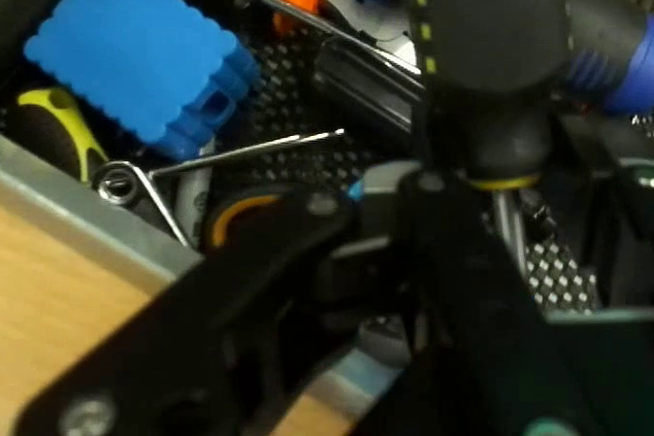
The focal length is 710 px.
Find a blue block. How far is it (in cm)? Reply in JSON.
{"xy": [137, 56], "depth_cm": 28.9}
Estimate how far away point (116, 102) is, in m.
0.28
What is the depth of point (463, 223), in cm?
10.6
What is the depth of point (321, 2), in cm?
31.5
